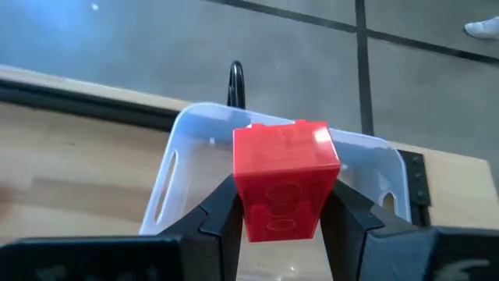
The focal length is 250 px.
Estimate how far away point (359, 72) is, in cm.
148.0
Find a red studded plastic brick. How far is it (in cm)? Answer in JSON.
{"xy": [284, 187], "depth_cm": 7.7}
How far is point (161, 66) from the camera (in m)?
1.270
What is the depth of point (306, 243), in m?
0.256
